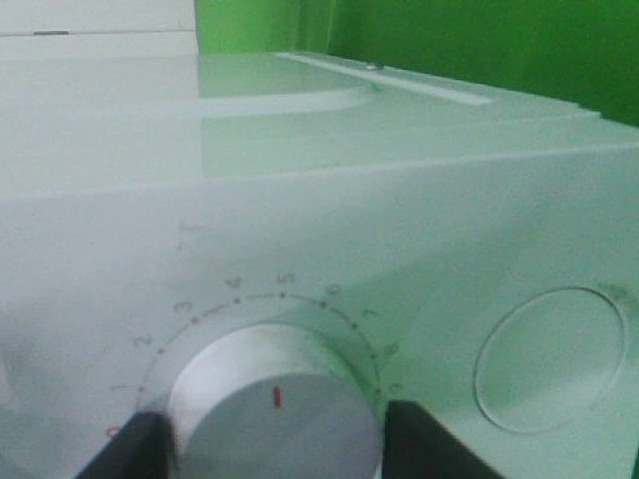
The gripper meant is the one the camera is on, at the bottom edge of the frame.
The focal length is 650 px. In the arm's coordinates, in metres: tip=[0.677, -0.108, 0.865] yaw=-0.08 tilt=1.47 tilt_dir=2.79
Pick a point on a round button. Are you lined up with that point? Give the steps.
Round button: at (548, 361)
Where the gripper would land if lowered straight down: (260, 455)
Error right in the image ≈ -0.009 m (measured in the arm's xy plane; from this camera angle, the point appears right of the landing spot)
Error up in the image ≈ 0.015 m
Image right, in the arm's axes = (cos(yaw), sin(yaw)) = (cos(-0.08), sin(-0.08)) = (0.997, -0.080)
Image up, in the arm's axes = (-sin(yaw), cos(yaw)) = (0.080, 0.997)
Move = error right * image right + error up * image up = -0.009 * (0.997, -0.080) + 0.015 * (0.080, 0.997) = (-0.008, 0.016) m
Target = tip + move = (0.677, -0.108) + (-0.008, 0.016) = (0.669, -0.092) m
Distance to move = sqrt((-0.008)^2 + 0.016^2) = 0.018 m
Lined up (within 0.02 m)? 0.018 < 0.02, so yes
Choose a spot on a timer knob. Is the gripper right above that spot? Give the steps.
Timer knob: at (268, 411)
Where the gripper would land if lowered straight down: (260, 455)
Error right in the image ≈ 0.011 m
Error up in the image ≈ 0.012 m
Image right, in the arm's axes = (cos(yaw), sin(yaw)) = (cos(-0.08), sin(-0.08)) = (0.997, -0.080)
Image up, in the arm's axes = (-sin(yaw), cos(yaw)) = (0.080, 0.997)
Move = error right * image right + error up * image up = 0.011 * (0.997, -0.080) + 0.012 * (0.080, 0.997) = (0.012, 0.011) m
Target = tip + move = (0.677, -0.108) + (0.012, 0.011) = (0.689, -0.097) m
Distance to move = sqrt(0.012^2 + 0.011^2) = 0.016 m
Lined up (within 0.02 m)? 0.016 < 0.02, so yes
